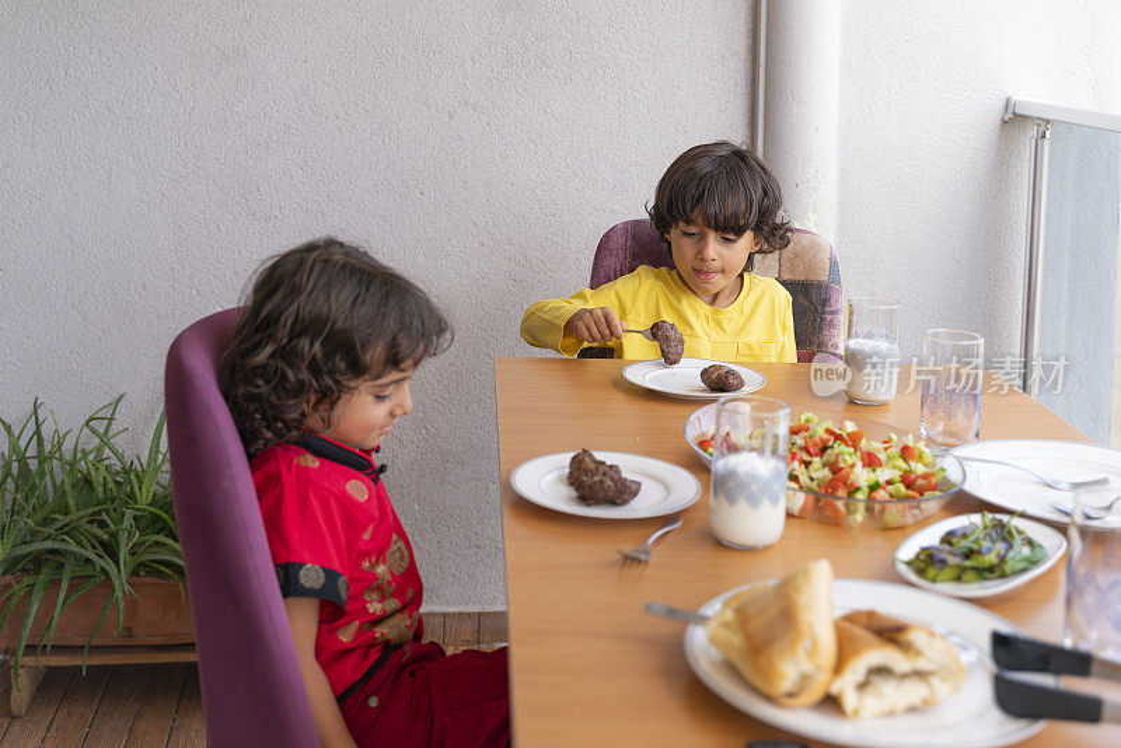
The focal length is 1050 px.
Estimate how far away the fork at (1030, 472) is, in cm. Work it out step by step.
Edges: (956, 458), (1109, 482)
Actual size across the view ≈ 19.4 cm
Apparent size = √((1109 − 956)² + (482 − 458)²) = 155 px
Depth = focal length × actual size / apparent size = 1050 × 19.4 / 155 = 131.4 cm
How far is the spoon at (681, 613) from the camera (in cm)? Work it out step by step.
Edges: (645, 607), (708, 621)
Actual size across the view ≈ 5.8 cm
Apparent size = √((708 − 645)² + (621 − 607)²) = 65 px
Depth = focal length × actual size / apparent size = 1050 × 5.8 / 65 = 93.7 cm
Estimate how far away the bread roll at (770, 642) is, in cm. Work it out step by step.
Edges: (805, 564), (805, 707)
Actual size across the view ≈ 11.0 cm
Apparent size = 707 − 564 = 143 px
Depth = focal length × actual size / apparent size = 1050 × 11.0 / 143 = 80.8 cm
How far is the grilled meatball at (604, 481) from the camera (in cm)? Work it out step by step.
Edges: (570, 459), (637, 495)
Actual size across the view ≈ 9.0 cm
Apparent size = √((637 − 570)² + (495 − 459)²) = 76 px
Depth = focal length × actual size / apparent size = 1050 × 9.0 / 76 = 124.3 cm
